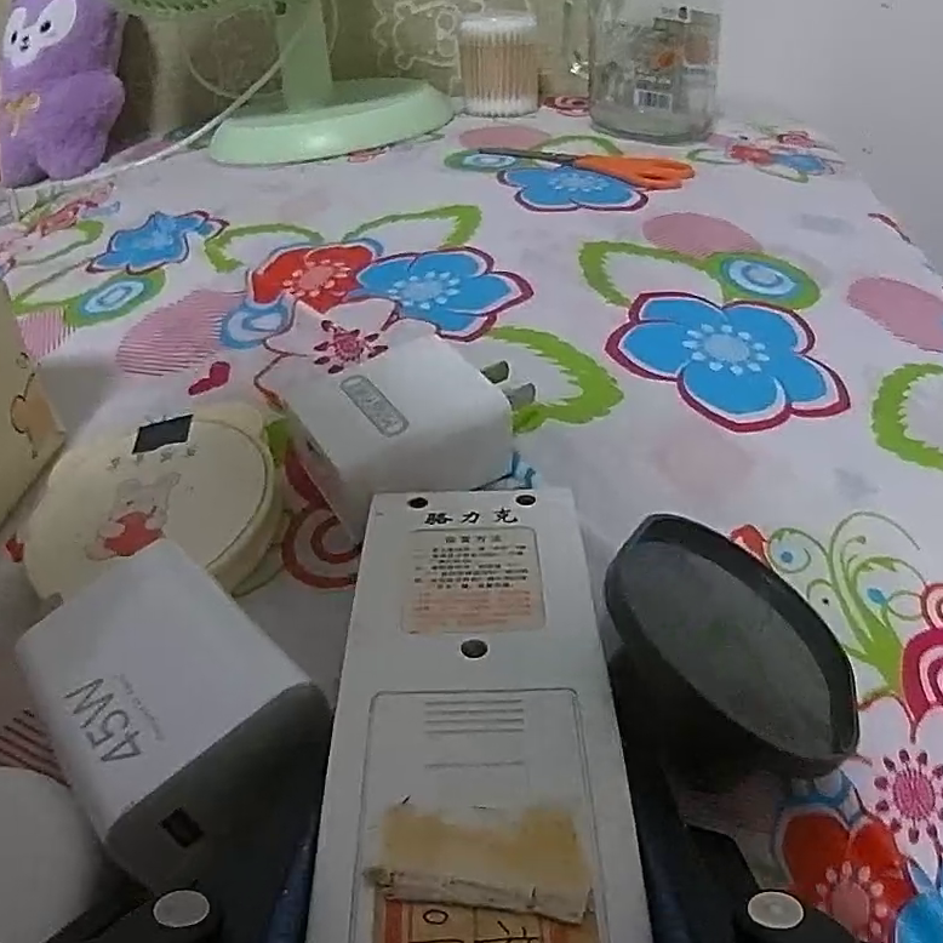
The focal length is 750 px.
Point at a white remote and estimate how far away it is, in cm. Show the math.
Position in the image: (470, 779)
Endpoints: (325, 795), (628, 795)
Size in pixels = 628 − 325 = 303 px
Real size ≈ 4.2 cm
Distance from the camera = focal length × real size / size in pixels = 750 × 4.2 / 303 = 10.4 cm
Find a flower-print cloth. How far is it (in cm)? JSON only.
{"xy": [726, 258], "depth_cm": 28.3}
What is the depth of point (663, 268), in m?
0.28
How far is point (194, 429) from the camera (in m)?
0.20
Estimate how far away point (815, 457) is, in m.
0.20
